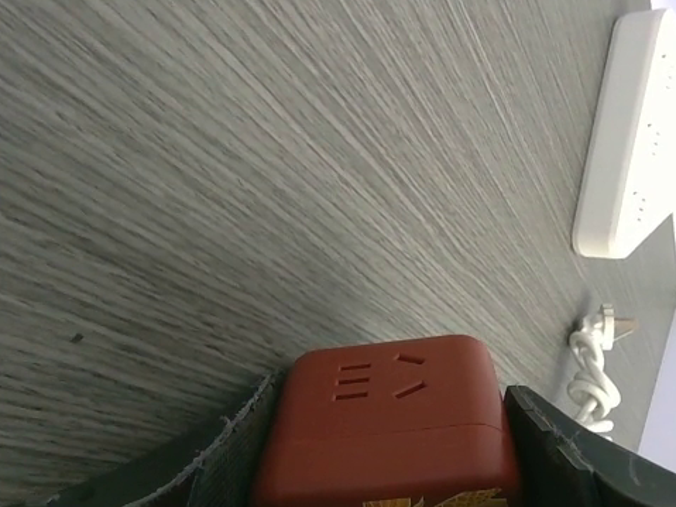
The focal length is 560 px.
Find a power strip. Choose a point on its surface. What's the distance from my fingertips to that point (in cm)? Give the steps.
Where the fingertips would meet: at (396, 394), depth ≈ 14.9 cm
Power strip: at (641, 171), depth ≈ 33.4 cm
Ahead = object depth - fingertip depth = 33.4 - 14.9 = 18.5 cm
Right of the fingertips ≈ 14.4 cm
Down from the fingertips ≈ -11.2 cm
Total distance = sqrt(ahead^2 + right^2 + down^2) = sqrt(18.5^2 + 14.4^2 + (-11.2)^2) = 26.0 cm
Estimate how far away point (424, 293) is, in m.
0.212
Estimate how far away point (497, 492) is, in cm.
10.1
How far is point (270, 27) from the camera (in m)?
0.130
